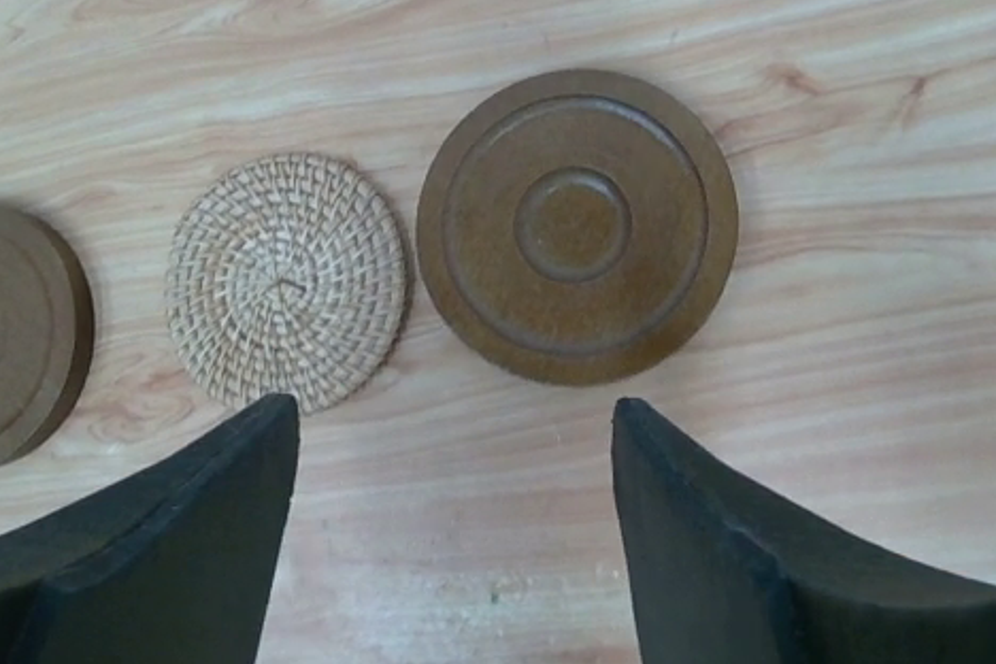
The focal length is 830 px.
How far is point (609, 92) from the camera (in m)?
0.28
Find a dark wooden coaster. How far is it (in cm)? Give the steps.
Location: (575, 207)
Opposite edges: (418, 227), (737, 227)
Span in pixels = 737 - 418 = 319 px
Actual span ≈ 10.8 cm
Distance from the camera = focal length × actual span / span in pixels = 830 × 10.8 / 319 = 28.1 cm
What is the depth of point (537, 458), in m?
0.29
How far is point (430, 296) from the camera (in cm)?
29.3
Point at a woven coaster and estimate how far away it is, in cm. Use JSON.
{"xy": [288, 271], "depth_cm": 30.8}
